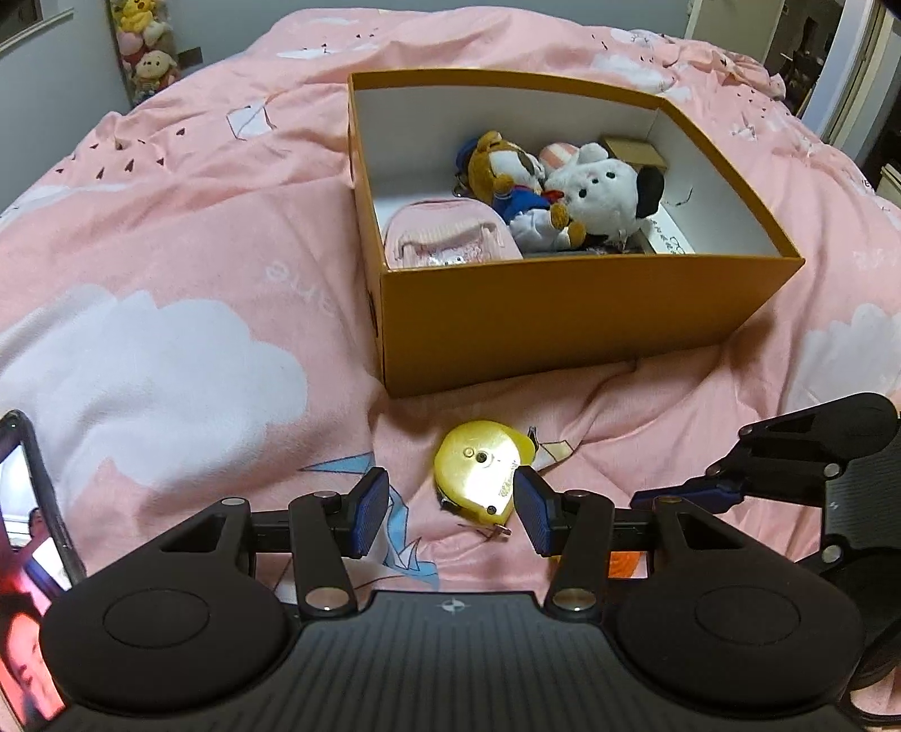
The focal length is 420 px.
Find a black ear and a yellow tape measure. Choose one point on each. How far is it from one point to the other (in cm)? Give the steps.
Black ear: at (650, 191), depth ~ 28.0 cm
Yellow tape measure: at (479, 473), depth ~ 21.6 cm
Difference across the image ~ 24.1 cm
Depth difference = 28.0 - 21.6 = 6.4 cm
Distance = sqrt(difference across the image**2 + depth difference**2) = sqrt(24.1**2 + 6.4**2) = 24.9 cm
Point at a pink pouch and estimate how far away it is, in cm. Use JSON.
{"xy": [444, 237], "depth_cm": 23.5}
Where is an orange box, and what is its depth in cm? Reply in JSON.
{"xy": [563, 321], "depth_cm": 20.9}
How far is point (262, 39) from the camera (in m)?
0.589
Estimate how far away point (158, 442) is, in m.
0.116
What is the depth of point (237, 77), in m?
0.379
